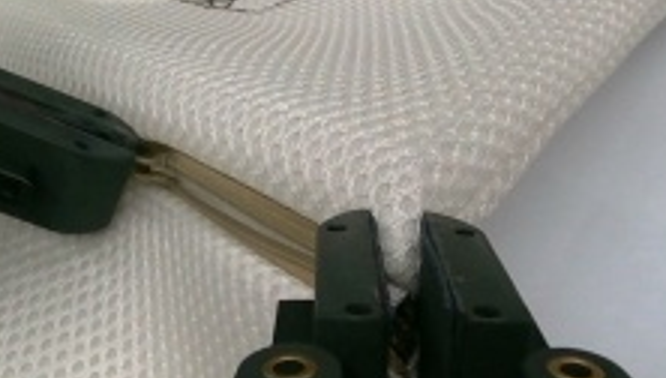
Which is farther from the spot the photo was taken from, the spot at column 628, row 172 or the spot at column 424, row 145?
the spot at column 628, row 172
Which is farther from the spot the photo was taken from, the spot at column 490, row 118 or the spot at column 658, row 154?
the spot at column 658, row 154
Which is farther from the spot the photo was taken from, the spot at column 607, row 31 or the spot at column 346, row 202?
the spot at column 607, row 31
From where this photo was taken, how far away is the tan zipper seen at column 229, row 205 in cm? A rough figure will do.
13 cm
